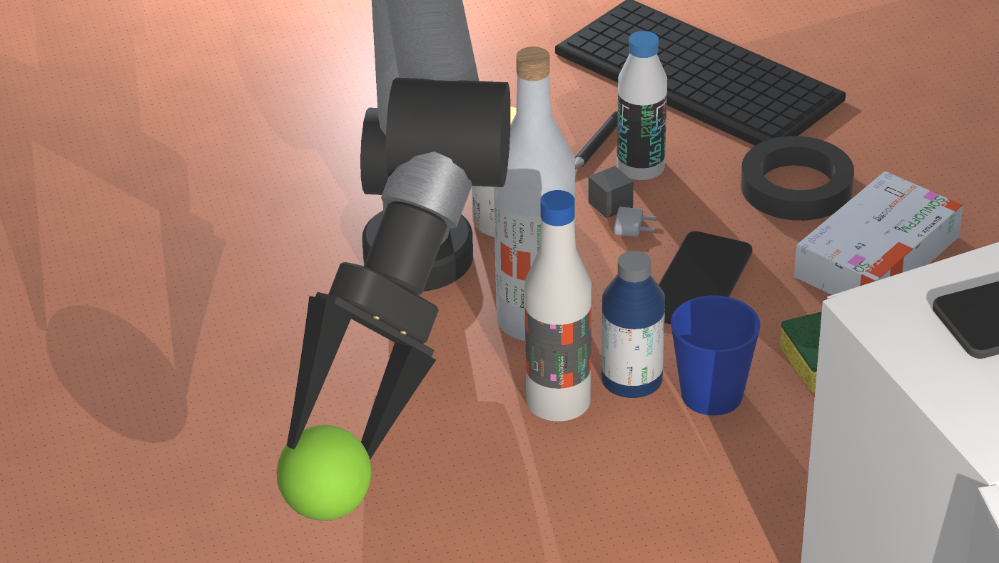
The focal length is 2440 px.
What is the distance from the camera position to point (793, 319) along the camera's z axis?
2.307 metres

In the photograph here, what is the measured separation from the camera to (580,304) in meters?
2.172

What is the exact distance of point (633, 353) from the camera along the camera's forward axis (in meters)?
2.238

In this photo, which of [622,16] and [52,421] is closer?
[52,421]

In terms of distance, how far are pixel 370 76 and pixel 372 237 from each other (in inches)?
13.44

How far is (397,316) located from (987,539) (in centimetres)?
49.7

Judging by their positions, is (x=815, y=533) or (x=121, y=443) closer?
(x=815, y=533)

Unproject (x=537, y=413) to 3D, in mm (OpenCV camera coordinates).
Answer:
(35, 121, 2252)

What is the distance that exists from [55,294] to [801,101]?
0.816m

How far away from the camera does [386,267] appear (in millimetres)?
1909

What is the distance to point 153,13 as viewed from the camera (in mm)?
2809

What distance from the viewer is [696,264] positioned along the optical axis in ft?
7.919

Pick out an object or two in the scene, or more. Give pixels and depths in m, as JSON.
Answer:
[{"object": "keyboard", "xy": [707, 74], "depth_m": 2.661}, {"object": "box", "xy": [878, 236], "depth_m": 2.390}]

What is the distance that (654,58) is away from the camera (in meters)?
2.467

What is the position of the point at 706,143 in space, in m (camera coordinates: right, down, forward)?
(0.220, -0.146, 2.588)

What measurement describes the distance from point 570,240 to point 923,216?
449mm

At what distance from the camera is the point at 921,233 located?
2392 mm
